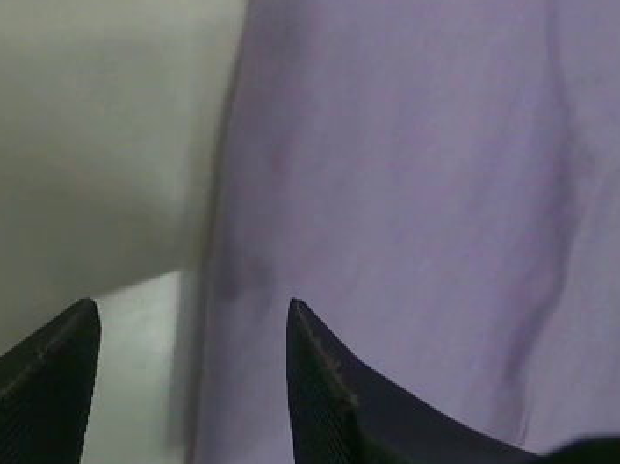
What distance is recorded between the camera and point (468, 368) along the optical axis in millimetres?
232

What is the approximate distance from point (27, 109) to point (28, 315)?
0.137 ft

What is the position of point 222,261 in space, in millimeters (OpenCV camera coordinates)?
(-21, 7, 160)

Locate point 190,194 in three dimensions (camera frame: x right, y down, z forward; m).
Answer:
(-0.026, -0.008, 0.150)

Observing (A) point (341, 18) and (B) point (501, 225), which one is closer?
(A) point (341, 18)

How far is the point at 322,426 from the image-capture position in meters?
0.098

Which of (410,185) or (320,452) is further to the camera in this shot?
(410,185)

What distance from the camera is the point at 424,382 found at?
220mm

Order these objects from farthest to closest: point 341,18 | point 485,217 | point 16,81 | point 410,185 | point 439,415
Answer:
point 485,217 > point 410,185 > point 341,18 > point 16,81 > point 439,415

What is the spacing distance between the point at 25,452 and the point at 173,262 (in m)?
0.067

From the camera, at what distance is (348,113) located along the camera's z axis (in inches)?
6.77

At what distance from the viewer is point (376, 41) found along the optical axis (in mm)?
171

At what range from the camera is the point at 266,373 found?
0.586ft

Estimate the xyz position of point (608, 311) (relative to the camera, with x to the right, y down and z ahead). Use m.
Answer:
(0.113, 0.031, 0.279)

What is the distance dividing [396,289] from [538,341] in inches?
3.17

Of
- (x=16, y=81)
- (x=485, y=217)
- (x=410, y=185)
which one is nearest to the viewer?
(x=16, y=81)

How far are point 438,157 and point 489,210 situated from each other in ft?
0.098

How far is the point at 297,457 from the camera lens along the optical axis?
126 mm

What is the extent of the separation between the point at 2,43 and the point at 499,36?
0.134 m

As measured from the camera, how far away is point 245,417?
178 millimetres

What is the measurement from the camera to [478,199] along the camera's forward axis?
21.0 centimetres

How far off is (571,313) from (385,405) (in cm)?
18.9

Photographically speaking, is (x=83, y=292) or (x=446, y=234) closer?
(x=83, y=292)
